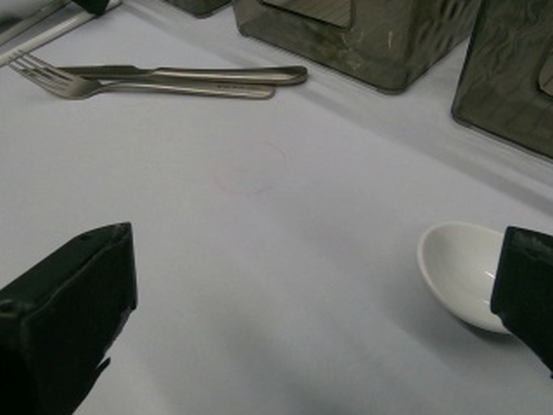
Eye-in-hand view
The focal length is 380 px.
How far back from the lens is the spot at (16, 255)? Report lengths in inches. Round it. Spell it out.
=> Seven inches
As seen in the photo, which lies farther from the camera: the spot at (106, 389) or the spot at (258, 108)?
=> The spot at (258, 108)
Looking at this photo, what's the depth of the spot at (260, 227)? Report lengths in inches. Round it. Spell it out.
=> Seven inches
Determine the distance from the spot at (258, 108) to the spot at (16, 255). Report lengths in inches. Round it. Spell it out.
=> Six inches
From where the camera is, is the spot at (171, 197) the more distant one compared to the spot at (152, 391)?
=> Yes
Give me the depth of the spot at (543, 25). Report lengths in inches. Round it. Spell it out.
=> Six inches
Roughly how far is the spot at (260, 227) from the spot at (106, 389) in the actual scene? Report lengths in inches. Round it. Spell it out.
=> Four inches
